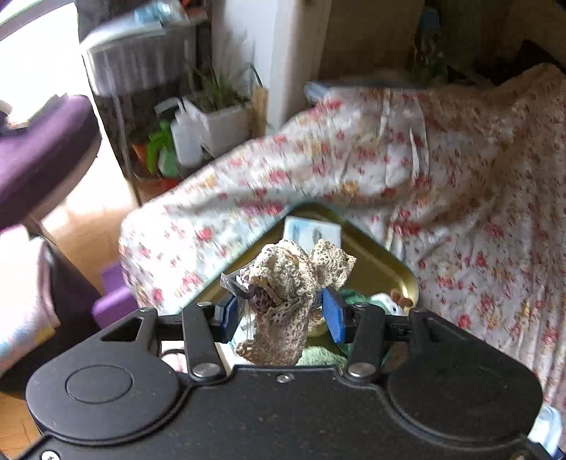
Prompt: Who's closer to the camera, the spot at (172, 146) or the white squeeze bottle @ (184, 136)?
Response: the white squeeze bottle @ (184, 136)

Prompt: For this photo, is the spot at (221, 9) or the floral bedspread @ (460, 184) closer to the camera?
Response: the floral bedspread @ (460, 184)

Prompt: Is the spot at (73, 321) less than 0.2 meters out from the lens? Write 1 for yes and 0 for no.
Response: 0

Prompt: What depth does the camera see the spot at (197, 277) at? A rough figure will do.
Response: approx. 0.31 meters

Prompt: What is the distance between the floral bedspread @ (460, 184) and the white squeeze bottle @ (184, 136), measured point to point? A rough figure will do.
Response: approx. 0.55 meters

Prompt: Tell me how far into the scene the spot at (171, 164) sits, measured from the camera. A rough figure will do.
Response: approx. 0.72 meters

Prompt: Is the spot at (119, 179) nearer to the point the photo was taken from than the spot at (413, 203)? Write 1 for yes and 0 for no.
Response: 0

